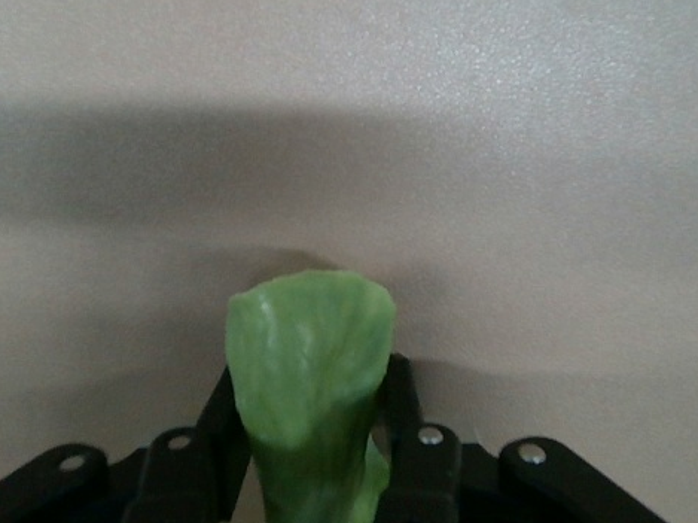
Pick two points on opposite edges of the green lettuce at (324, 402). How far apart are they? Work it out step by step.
True span ≈ 3.1 cm
Edges: (237, 402), (375, 402)
Apparent span = 375 − 237 = 138 px
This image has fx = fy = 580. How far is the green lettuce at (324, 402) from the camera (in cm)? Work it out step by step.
Distance from the camera = focal length × true span ÷ apparent span = 580 × 3.1 ÷ 138 = 13.0 cm
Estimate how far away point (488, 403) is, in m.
0.153
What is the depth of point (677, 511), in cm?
15.8
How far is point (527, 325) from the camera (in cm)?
15.0
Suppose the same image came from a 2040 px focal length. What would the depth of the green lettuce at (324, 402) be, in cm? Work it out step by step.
Distance from the camera = focal length × true span ÷ apparent span = 2040 × 3.1 ÷ 138 = 45.8 cm
